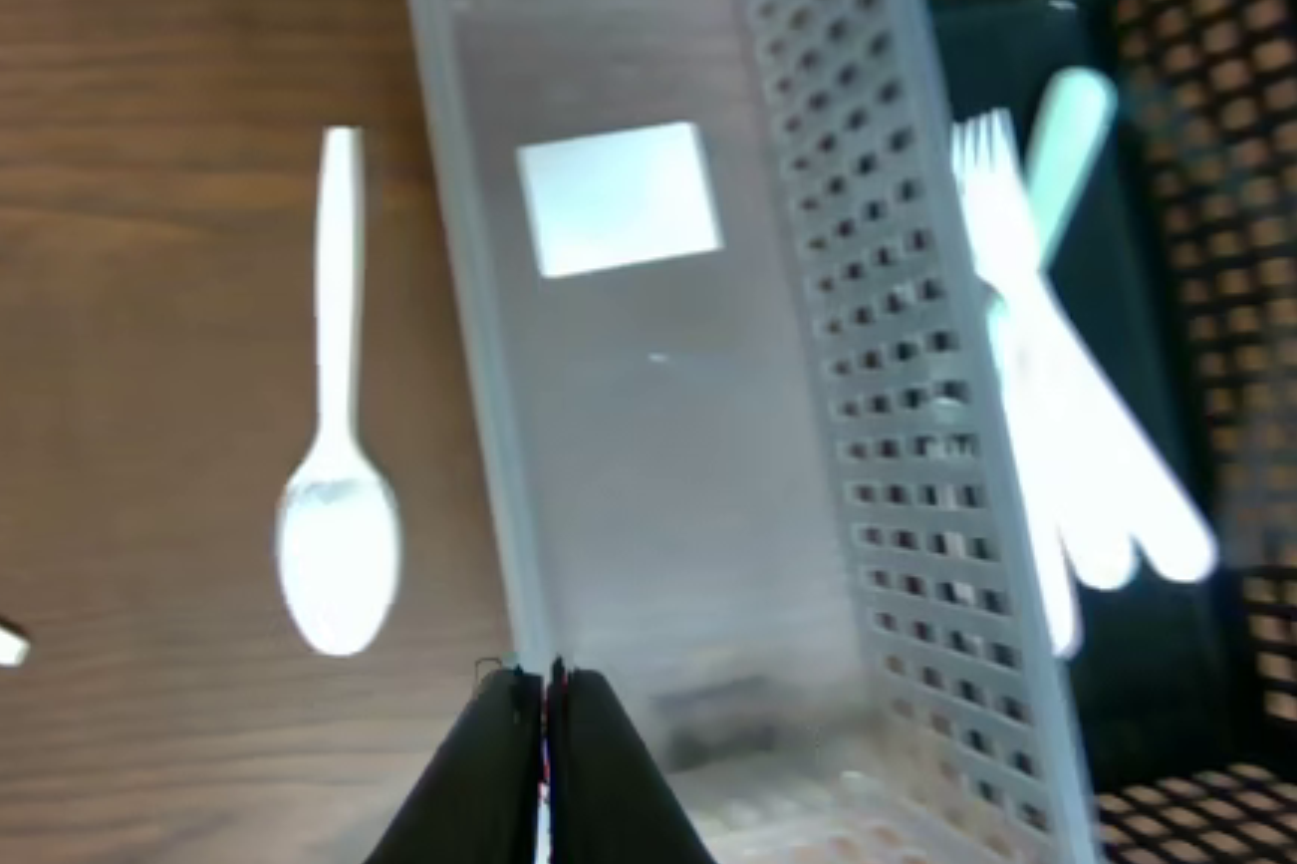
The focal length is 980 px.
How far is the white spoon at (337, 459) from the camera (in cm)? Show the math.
True size: about 16.8 cm
Edges: (337, 130), (337, 653)
Size in the image = 653 - 130 = 523 px
Distance from the camera = focal length * true size / size in the image = 980 * 16.8 / 523 = 31.5 cm
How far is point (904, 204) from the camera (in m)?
0.26
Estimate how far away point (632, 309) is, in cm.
32.0
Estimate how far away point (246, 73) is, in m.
0.32
